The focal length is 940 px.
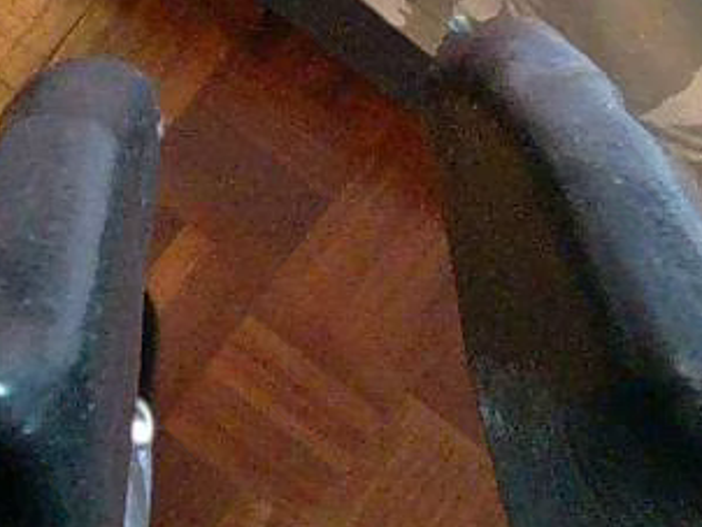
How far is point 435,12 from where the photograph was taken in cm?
46.4

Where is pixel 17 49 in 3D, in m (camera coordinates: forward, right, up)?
(0.657, -0.248, 0.158)

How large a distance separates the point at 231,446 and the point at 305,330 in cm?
10.3

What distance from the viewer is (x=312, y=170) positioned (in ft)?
2.308

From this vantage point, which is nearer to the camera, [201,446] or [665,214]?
[665,214]

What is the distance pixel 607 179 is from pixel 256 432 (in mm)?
656

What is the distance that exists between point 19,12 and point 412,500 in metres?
0.472

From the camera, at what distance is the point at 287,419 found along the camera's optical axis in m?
0.707

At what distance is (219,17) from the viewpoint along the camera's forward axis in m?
0.682

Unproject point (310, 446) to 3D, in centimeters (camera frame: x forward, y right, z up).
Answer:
(71.2, -3.3, -13.8)

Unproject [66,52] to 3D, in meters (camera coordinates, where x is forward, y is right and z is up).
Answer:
(0.663, -0.213, 0.157)

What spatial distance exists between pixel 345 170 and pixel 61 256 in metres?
0.651

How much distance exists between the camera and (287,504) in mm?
709

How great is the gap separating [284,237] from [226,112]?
0.104m

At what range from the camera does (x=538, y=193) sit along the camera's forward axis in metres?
0.070

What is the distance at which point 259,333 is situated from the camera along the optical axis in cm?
70.0

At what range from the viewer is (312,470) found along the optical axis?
0.712 metres

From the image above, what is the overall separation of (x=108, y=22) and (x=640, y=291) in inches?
26.08

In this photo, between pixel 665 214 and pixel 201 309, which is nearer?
pixel 665 214

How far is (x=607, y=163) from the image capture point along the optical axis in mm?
69
